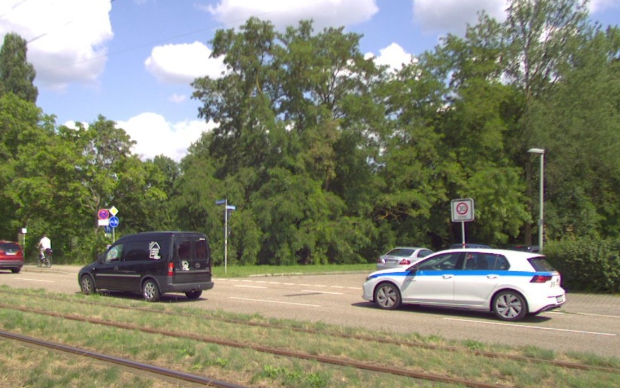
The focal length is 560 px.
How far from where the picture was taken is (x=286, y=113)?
40639 millimetres

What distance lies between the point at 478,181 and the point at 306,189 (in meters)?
13.8

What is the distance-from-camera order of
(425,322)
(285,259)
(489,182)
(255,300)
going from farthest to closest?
(489,182) > (285,259) > (255,300) > (425,322)

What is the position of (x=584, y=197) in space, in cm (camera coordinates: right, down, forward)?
(2363, 35, 5317)

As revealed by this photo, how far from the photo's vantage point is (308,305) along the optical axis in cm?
1339

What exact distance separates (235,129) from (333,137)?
7.40 meters

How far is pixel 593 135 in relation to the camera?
1865 inches

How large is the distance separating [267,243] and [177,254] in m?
23.5

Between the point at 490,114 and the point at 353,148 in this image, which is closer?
the point at 353,148

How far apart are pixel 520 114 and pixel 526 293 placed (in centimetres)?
4422

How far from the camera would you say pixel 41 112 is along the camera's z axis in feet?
135

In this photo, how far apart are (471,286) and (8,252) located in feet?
69.1

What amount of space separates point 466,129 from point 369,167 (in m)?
10.4

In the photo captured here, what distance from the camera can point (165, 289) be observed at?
13021 mm

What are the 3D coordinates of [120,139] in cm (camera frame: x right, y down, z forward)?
(-1220, -344, 3517)

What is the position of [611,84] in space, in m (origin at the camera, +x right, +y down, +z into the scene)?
(22.74, -8.01, 47.40)

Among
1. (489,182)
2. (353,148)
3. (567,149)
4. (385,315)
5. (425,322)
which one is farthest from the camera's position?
(567,149)

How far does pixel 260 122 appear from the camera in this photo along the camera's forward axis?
3612 centimetres

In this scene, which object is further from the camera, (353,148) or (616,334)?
(353,148)

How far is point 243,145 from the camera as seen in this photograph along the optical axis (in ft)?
121

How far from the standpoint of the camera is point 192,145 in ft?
257

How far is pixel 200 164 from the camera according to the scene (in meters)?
37.4

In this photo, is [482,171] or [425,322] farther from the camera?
[482,171]
